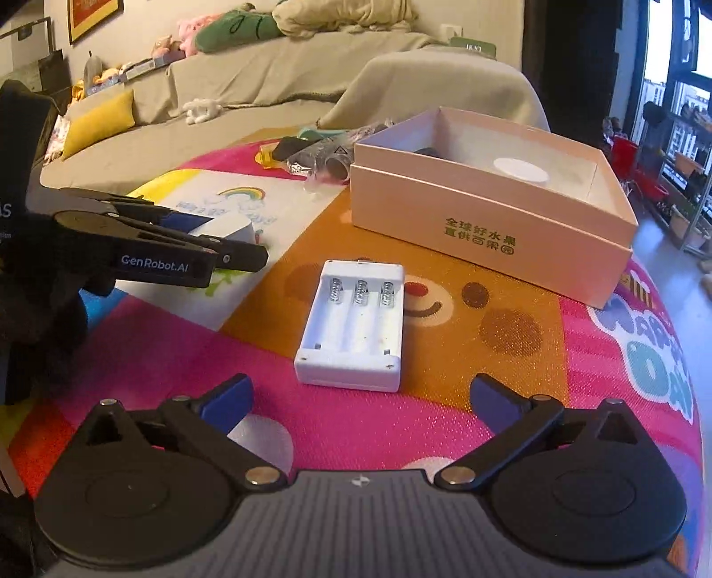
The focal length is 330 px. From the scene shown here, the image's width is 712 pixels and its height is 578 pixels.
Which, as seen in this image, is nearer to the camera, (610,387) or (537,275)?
(610,387)

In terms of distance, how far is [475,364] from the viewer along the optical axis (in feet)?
0.540

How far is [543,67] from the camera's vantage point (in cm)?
59.4

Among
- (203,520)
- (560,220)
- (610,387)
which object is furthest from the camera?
(560,220)

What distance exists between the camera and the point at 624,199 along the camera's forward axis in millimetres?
177

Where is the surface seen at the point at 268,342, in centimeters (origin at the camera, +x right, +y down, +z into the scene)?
(-5.0, 2.3, 17.7)

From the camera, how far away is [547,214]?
17.5 cm

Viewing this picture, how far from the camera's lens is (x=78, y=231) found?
3.72 inches

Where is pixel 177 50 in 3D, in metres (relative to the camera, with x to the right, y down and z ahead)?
(-0.848, -1.164, 1.043)

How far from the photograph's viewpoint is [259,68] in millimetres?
974

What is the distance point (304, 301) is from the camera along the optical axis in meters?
0.200

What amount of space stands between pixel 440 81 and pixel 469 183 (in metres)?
0.334

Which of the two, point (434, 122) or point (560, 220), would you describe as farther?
point (434, 122)

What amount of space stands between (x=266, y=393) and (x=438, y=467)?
87 millimetres

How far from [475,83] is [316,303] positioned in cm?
42.8

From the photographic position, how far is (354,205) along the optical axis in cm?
24.1

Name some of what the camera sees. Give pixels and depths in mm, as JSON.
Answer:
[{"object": "white battery charger", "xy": [353, 324], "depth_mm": 170}]

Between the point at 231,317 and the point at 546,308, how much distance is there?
0.651 feet
